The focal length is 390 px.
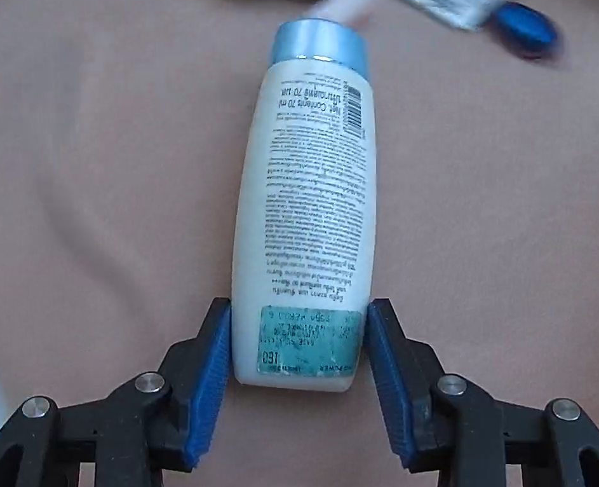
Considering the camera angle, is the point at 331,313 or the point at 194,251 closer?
the point at 331,313

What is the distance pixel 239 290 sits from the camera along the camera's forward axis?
0.372ft

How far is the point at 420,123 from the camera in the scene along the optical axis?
0.560 feet

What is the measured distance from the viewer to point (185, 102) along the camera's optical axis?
0.17m

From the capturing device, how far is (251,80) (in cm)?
18.1

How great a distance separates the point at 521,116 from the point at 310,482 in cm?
19.4

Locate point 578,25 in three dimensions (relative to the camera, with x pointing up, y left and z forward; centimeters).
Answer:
(17.9, -24.0, 23.2)

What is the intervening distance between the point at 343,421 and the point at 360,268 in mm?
50

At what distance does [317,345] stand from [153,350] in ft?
0.19

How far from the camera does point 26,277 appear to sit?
13.4cm

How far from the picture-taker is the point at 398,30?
0.20 meters

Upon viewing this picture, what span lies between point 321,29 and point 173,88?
0.273 feet

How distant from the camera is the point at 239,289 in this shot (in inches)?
4.47

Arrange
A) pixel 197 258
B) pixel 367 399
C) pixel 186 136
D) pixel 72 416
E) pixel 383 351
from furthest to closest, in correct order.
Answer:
pixel 186 136 > pixel 197 258 > pixel 367 399 > pixel 383 351 > pixel 72 416

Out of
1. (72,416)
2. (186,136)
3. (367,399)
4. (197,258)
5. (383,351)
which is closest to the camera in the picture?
(72,416)

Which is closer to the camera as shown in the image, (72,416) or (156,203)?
(72,416)

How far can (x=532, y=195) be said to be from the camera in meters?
0.15

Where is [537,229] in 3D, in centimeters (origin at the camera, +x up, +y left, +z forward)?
(0.4, -10.3, 14.8)

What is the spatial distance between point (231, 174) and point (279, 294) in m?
0.07

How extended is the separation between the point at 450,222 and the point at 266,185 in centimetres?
7.7

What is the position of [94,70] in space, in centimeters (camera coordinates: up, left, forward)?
(9.6, 11.8, 18.7)

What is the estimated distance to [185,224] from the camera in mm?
147

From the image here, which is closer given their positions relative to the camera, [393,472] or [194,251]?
[393,472]
